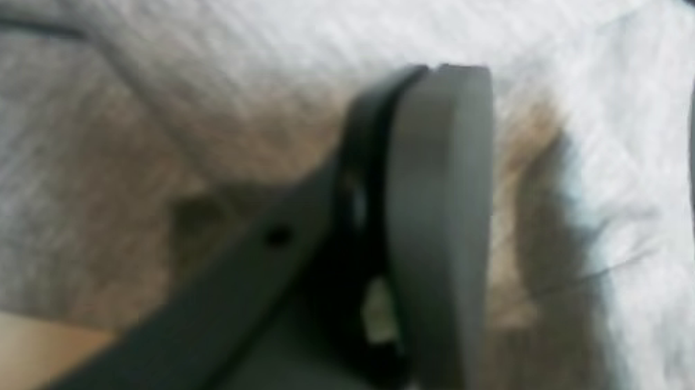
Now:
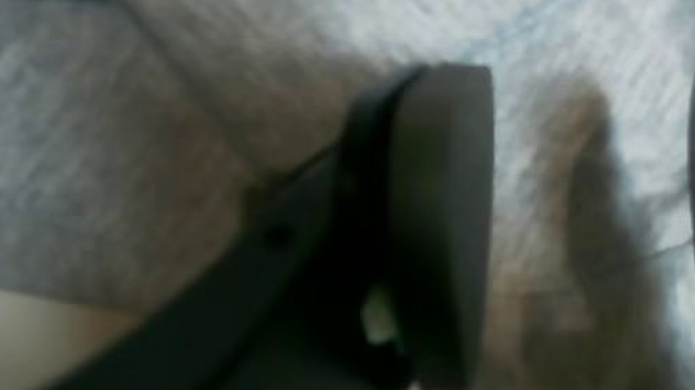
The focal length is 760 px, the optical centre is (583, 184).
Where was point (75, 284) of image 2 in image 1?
[29, 298]
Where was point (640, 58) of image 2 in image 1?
[567, 107]
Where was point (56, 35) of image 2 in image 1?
[22, 65]
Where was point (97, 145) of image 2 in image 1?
[58, 168]
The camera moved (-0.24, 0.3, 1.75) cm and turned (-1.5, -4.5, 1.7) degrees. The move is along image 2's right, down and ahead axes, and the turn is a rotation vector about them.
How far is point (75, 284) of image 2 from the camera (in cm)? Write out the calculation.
In image 1: (29, 298)
Lens distortion: small
Corrected for the turn = (29, 298) rotated by (1.5, 4.5, -1.7) degrees = (120, 287)
Parallax in x = 120 - 75 = 45 px
Pixels from centre = 120 - 583 = -463 px
Depth = (focal length * move right - pixels from centre * move ahead) / parallax = (760 * (-0.24) - (-463) * 1.75) / 45 = (-182.4 - (-810.25)) / 45 = 627.85 / 45 = 14.0 cm
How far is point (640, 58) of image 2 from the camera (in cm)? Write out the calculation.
In image 1: (567, 107)
Lens distortion: small
Corrected for the turn = (567, 107) rotated by (1.5, 4.5, -1.7) degrees = (624, 86)
Parallax in y = 86 - 58 = 28 px
Pixels from centre = 86 - 184 = -98 px
Depth = (focal length * move down - pixels from centre * move ahead) / parallax = (760 * 0.3 - (-98) * 1.75) / 28 = (228 - (-171.5)) / 28 = 399.5 / 28 = 14.3 cm
